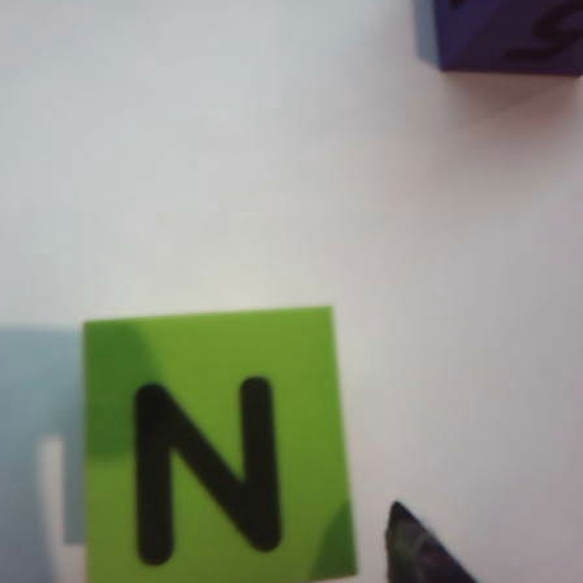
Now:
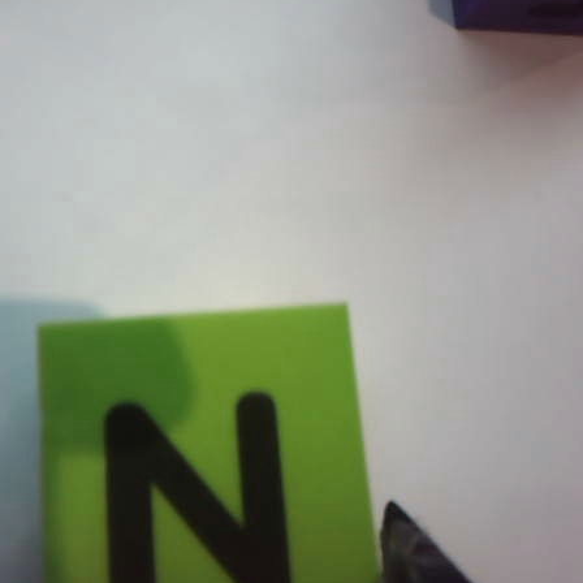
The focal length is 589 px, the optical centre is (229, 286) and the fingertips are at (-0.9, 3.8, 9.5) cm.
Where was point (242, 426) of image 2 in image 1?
[244, 404]
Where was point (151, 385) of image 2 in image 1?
[171, 371]
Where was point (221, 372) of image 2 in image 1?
[228, 361]
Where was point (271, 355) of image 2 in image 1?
[268, 348]
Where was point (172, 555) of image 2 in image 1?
[187, 503]
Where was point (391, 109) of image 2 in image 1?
[382, 141]
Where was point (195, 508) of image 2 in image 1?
[206, 467]
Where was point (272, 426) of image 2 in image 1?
[269, 405]
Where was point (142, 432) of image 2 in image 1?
[163, 409]
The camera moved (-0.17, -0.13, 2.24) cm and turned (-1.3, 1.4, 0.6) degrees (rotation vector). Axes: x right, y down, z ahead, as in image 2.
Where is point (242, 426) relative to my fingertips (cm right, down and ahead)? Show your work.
Same point in image 1: (244, 404)
Lens distortion: small
Corrected for the turn = (244, 404) rotated by (1.3, -1.4, -0.6) degrees = (231, 390)
Disparity in y = 390 - 426 = -36 px
Pixels from centre = 390 - 286 = 104 px
Depth = (focal length * move down - pixels from centre * move ahead) / disparity = (589 * (-0.13) - 104 * 2.24) / (-36) = (-76.57 - 232.96) / (-36) = -309.53 / (-36) = 8.6 cm
Right of the camera = (x - centre x) * depth / focal length = (242 - 229) * 8.6 / 589 = 0.2 cm
Down from the camera = (y - centre y) * depth / focal length = (426 - 286) * 8.6 / 589 = 2.0 cm
From the fingertips = (right, down, depth) - fingertips = (0.2, 2.0, 8.6) - (-0.9, 3.8, 9.5) = (1.1, -1.8, -0.9) cm
Between the fingers? no
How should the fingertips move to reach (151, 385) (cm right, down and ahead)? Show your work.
Same point in image 1: (171, 371)
Lens distortion: small
Corrected for the turn = (171, 371) rotated by (1.3, -1.4, -0.6) degrees = (157, 358)
Disparity in y = 358 - 385 = -27 px
Pixels from centre = 358 - 286 = 72 px
Depth = (focal length * move down - pixels from centre * move ahead) / disparity = (589 * (-0.13) - 72 * 2.24) / (-27) = (-76.57 - 161.28) / (-27) = -237.85 / (-27) = 8.8 cm
Right of the camera = (x - centre x) * depth / focal length = (151 - 229) * 8.8 / 589 = -1.2 cm
Down from the camera = (y - centre y) * depth / focal length = (385 - 286) * 8.8 / 589 = 1.5 cm
From the fingertips = (right, down, depth) - fingertips = (-1.2, 1.5, 8.8) - (-0.9, 3.8, 9.5) = (-0.3, -2.3, -0.7) cm
Between the fingers? no
